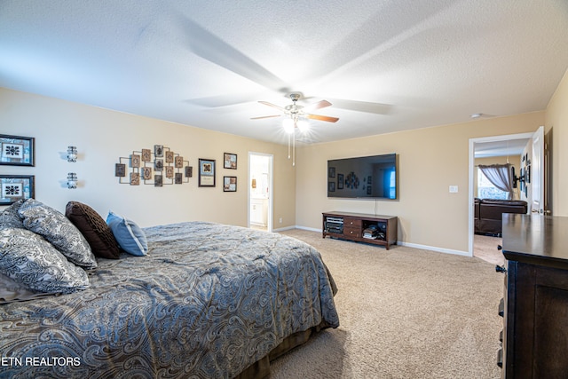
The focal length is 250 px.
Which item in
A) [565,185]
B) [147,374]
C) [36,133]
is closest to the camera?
[147,374]

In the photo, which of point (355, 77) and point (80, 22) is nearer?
point (80, 22)

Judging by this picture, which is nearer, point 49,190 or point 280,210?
point 49,190

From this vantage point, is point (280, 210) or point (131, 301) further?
point (280, 210)

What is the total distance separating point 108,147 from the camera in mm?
3750

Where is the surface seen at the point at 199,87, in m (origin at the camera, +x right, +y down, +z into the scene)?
(-0.96, -1.15, 2.84)

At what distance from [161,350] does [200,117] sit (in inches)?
143

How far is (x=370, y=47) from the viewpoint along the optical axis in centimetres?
203

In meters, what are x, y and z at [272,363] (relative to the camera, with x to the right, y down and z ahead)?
(-0.08, 1.19, 1.71)

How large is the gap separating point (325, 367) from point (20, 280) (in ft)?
5.64

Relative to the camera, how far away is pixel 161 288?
126 cm

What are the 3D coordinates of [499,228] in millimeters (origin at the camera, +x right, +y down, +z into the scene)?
(5000, 907, 5844)

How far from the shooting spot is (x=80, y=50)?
2.10 metres

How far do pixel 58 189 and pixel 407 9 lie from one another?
431 centimetres

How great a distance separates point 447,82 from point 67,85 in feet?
13.7

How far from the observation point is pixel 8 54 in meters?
2.18

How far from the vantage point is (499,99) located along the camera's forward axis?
3.17 meters

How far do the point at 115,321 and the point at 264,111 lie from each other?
10.7 feet

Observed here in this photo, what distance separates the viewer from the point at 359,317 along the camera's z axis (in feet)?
7.54

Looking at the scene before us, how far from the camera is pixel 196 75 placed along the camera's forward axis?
2.55 m

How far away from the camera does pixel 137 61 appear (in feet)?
7.51

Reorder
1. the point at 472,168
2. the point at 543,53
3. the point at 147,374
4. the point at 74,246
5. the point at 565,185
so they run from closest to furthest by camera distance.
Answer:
the point at 147,374, the point at 74,246, the point at 543,53, the point at 565,185, the point at 472,168

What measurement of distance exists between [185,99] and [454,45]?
2920 mm
